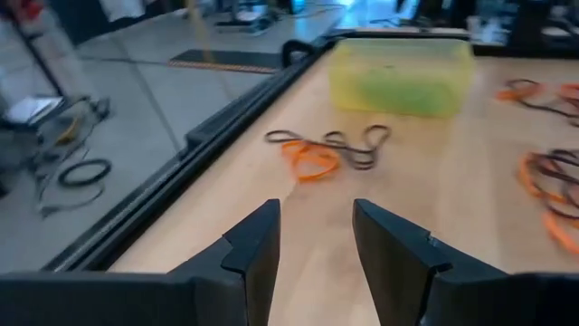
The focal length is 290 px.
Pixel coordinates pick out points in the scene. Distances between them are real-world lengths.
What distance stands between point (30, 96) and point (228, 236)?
3.26 m

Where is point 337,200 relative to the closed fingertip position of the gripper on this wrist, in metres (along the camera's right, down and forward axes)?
(0.036, 0.016, 0.185)

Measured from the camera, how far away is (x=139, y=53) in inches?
144.91

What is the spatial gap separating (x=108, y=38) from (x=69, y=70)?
5.400 ft

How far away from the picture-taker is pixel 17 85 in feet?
9.31

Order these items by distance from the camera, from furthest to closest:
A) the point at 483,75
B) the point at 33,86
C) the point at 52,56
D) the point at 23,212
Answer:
the point at 52,56
the point at 33,86
the point at 23,212
the point at 483,75

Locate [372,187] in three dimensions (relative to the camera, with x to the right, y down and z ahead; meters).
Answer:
(0.083, 0.023, 0.303)

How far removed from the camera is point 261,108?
0.45m

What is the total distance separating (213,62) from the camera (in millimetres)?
3197

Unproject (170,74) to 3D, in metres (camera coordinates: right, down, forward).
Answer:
(-1.278, -0.959, 3.071)

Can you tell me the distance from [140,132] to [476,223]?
2325mm

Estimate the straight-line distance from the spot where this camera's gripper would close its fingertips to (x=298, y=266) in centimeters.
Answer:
14.6

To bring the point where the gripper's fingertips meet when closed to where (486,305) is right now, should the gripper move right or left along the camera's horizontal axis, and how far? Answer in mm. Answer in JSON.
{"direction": "right", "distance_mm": 20}

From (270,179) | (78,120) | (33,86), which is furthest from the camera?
(33,86)

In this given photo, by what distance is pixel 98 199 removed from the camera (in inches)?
64.19

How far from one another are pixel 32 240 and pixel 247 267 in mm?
1922

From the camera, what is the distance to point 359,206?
101 millimetres

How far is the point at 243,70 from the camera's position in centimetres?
293.7

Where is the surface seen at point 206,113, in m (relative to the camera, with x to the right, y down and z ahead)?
(-0.668, -0.409, 2.294)

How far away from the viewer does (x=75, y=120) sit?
2.40 metres

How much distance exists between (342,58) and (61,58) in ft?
13.26

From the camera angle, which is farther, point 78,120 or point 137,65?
point 137,65

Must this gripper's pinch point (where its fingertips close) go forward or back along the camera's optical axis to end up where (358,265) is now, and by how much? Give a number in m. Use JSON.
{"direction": "forward", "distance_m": 0.125}

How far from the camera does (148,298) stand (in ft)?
0.11

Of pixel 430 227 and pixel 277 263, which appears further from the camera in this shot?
pixel 430 227

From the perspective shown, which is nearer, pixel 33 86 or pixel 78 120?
pixel 78 120

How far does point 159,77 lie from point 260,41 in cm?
130.5
